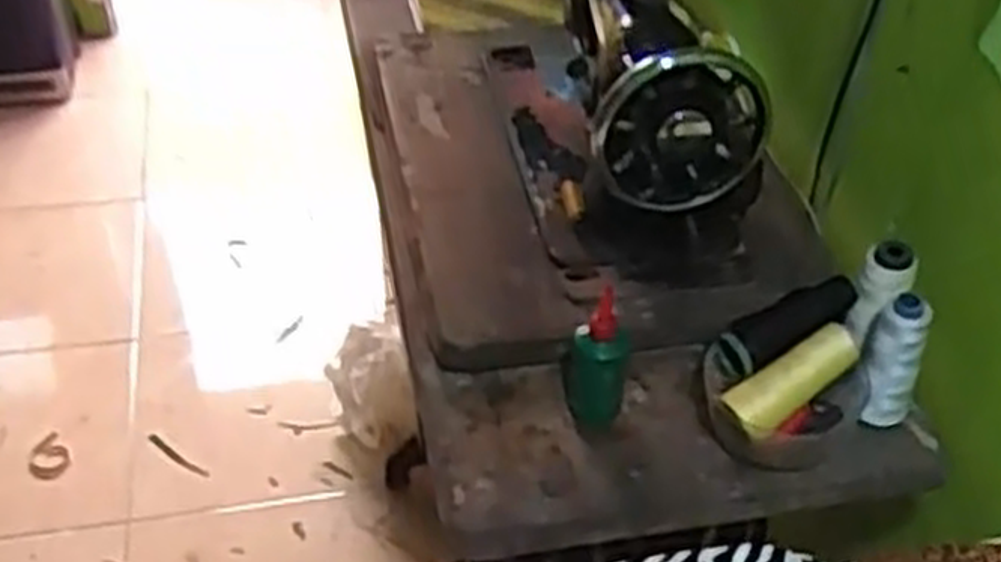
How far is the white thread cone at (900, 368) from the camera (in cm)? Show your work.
Edges: (908, 291), (877, 428)
Actual size ≈ 10.7 cm
Size in pixels = √((908 - 877)² + (428 - 291)²) = 140 px
Focal length ≈ 1200 px
Depth = focal length · actual size / size in pixels = 1200 · 10.7 / 140 = 91.7 cm
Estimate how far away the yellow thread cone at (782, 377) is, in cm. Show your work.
Edges: (736, 421), (858, 342)
Actual size ≈ 11.0 cm
Size in pixels = √((858 - 736)² + (421 - 342)²) = 145 px
Depth = focal length · actual size / size in pixels = 1200 · 11.0 / 145 = 91.0 cm
